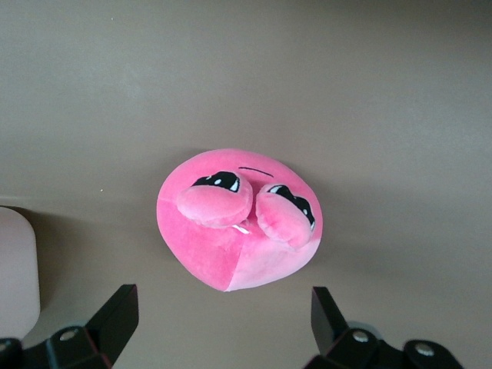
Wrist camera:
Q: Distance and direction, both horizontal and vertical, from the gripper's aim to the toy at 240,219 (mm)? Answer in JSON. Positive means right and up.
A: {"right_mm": 6, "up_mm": 27}
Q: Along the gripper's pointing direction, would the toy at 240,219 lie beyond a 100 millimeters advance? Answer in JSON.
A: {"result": false}
